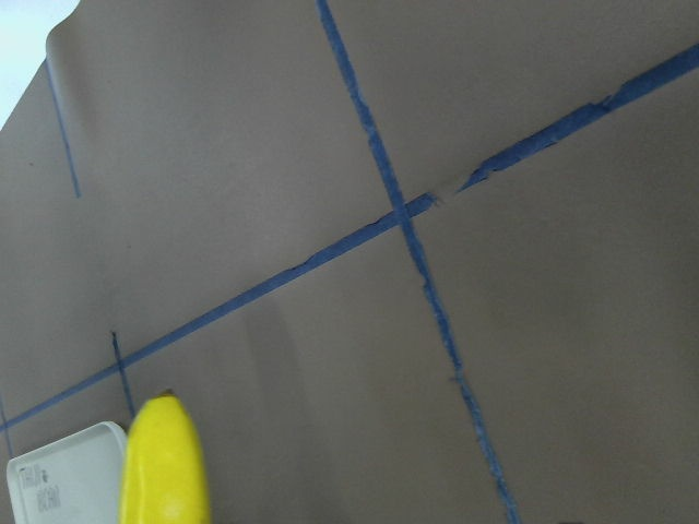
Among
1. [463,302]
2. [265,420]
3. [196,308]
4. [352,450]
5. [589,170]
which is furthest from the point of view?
[196,308]

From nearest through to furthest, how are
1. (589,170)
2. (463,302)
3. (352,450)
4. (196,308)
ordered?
(589,170), (463,302), (352,450), (196,308)

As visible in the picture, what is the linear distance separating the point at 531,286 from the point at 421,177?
0.095 metres

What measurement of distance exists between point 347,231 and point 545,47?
167mm

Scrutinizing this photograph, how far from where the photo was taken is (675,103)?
235 millimetres

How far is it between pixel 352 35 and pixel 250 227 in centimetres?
16.9

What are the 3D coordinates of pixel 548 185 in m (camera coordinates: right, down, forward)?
(0.107, -0.041, 0.272)

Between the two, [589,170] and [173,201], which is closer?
[589,170]

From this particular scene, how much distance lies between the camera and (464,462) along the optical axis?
0.313 metres

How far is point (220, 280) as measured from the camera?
0.448 m

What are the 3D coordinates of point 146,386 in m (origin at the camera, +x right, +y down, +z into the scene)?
(-0.215, 0.134, 0.533)

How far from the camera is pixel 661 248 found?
24.2 cm

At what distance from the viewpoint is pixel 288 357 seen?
402 millimetres

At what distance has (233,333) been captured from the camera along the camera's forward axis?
1.448ft

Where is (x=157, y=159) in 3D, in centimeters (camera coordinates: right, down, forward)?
(-18.9, -9.9, 49.4)

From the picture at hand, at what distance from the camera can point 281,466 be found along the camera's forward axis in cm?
41.5

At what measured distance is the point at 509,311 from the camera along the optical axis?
0.290m

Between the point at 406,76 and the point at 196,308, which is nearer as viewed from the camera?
the point at 406,76

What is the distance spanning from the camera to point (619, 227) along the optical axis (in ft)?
0.829

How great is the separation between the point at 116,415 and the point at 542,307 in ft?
1.646

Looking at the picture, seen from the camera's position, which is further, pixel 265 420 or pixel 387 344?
pixel 265 420

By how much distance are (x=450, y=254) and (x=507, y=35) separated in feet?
0.419

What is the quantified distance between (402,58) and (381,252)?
0.412 ft
